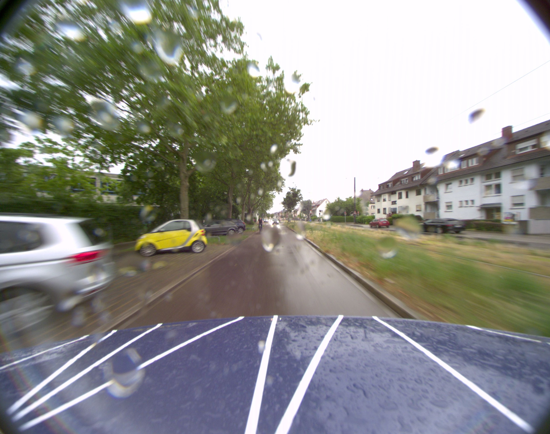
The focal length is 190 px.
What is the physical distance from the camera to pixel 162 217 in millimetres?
15457

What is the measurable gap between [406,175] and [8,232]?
4997 centimetres

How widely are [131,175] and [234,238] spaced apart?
10158mm

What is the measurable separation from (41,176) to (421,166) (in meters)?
54.1

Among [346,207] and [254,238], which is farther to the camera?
[346,207]

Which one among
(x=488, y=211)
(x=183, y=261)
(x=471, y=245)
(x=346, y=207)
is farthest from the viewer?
(x=346, y=207)

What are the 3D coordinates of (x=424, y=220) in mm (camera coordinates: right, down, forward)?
(24388, 186, 31834)

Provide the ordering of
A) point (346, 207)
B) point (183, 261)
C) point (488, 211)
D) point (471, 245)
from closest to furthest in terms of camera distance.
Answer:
point (183, 261) → point (471, 245) → point (488, 211) → point (346, 207)

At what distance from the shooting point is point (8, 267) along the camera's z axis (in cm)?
247

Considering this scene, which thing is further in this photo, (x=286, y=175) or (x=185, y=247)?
(x=286, y=175)

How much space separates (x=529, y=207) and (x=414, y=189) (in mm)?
16100

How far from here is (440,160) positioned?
3420cm

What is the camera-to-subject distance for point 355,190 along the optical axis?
153 ft

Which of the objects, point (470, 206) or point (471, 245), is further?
point (470, 206)

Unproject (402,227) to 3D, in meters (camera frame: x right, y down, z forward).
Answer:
(19.80, 1.28, 30.17)

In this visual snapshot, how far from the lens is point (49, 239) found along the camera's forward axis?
9.19 feet

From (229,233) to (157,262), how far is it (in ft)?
29.8

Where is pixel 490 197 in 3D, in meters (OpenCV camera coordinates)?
(25.09, -2.53, 22.56)

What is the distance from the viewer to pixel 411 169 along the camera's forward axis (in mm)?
42468

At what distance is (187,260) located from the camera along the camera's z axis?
770 centimetres

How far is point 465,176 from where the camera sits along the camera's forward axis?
25184mm

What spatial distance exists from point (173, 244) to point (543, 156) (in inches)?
1231

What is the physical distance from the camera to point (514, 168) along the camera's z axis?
20.1 metres
